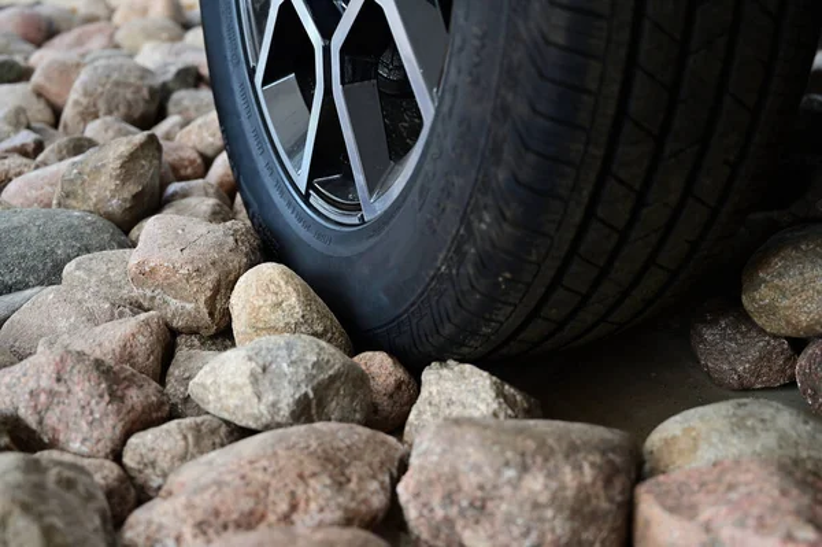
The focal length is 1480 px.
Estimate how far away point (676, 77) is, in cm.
96.7
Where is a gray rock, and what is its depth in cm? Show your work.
Position in the image: (282, 384)
Edge pixels: (189, 384), (369, 385)
Apparent size = √((369 - 189)² + (385 - 384)²) = 180 px
True size ≈ 13.0 cm
Depth = focal length × true size / apparent size = 1480 × 13.0 / 180 = 106.9 cm
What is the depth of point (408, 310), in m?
1.14
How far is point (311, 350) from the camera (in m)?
1.09
